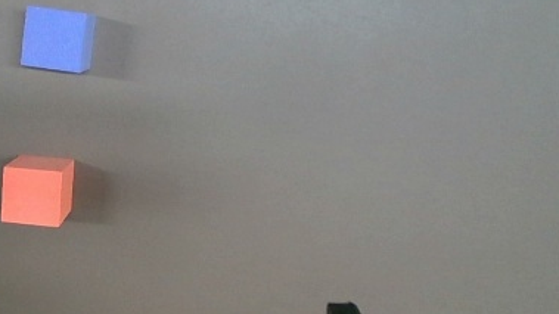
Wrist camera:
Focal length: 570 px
Relative to the blue block at pixel (56, 37), is steering to the right a move toward or away from it?
Away from.

With y measured downward from the top of the image, whose center has the higher y number, the orange block at pixel (37, 182) or the blue block at pixel (56, 37)?
The orange block.

